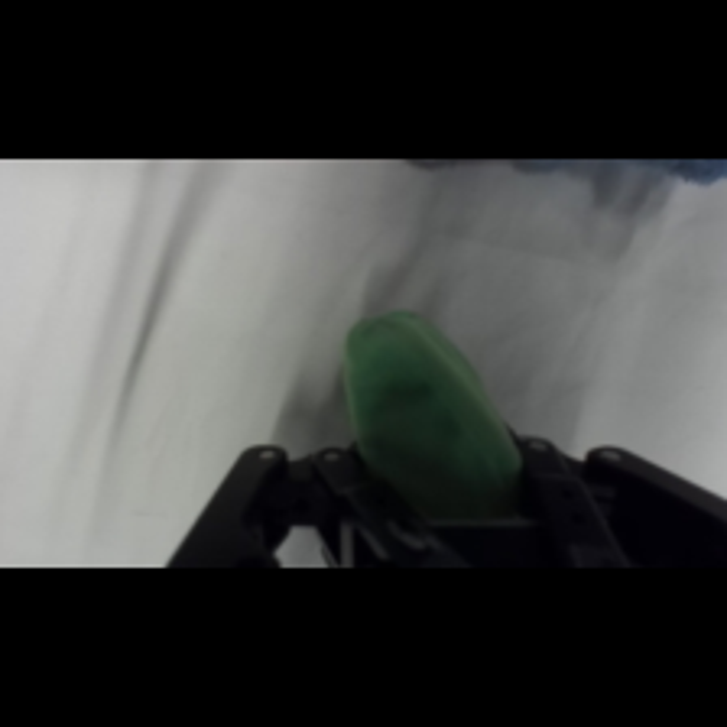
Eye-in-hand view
camera-to-point 345,417 distance - 19.9 centimetres.
depth to point 47,339 - 19.0 centimetres.
point 160,280 distance from viewpoint - 19.0 centimetres.
point 111,348 z distance from camera - 19.2 centimetres.
range point 105,520 to point 47,339 - 9.5 centimetres.
point 105,520 observed depth - 19.9 centimetres.
